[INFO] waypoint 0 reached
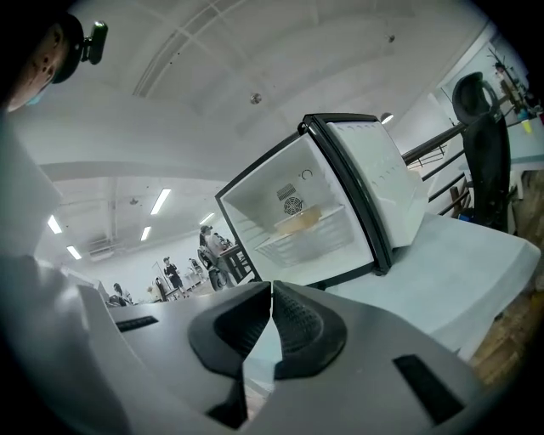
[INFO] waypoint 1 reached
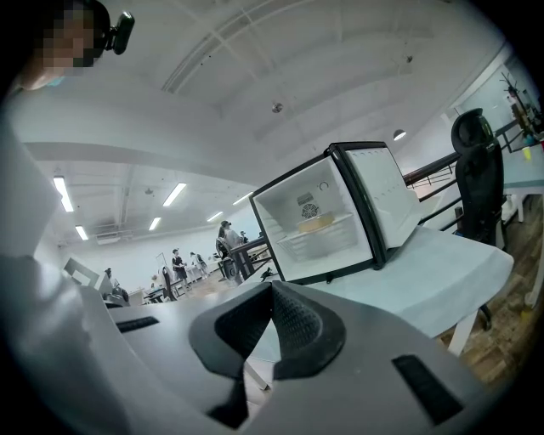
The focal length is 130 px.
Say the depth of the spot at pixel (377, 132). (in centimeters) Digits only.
323.5
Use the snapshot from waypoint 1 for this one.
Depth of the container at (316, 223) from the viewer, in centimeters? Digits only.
49.8
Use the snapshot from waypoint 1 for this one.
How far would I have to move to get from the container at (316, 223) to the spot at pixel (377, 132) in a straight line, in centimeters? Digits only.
536.3
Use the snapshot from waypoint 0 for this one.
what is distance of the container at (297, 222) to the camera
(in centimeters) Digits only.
39.2
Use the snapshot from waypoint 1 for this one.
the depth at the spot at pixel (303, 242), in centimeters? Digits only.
70.8
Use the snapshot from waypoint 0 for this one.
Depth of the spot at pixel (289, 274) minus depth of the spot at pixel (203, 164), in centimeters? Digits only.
-112.0
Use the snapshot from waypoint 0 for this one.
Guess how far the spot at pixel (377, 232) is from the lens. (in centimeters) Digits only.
26.3
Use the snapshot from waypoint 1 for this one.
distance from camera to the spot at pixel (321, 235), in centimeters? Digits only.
66.2
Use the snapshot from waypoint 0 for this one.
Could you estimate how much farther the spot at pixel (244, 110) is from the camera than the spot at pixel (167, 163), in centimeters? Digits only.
88.6
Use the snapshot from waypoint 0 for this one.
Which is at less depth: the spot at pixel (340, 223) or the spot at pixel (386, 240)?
spot at pixel (386, 240)
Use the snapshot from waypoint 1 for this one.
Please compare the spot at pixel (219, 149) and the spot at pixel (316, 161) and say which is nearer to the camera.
spot at pixel (316, 161)
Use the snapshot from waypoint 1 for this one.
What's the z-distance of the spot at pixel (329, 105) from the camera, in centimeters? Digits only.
236.5
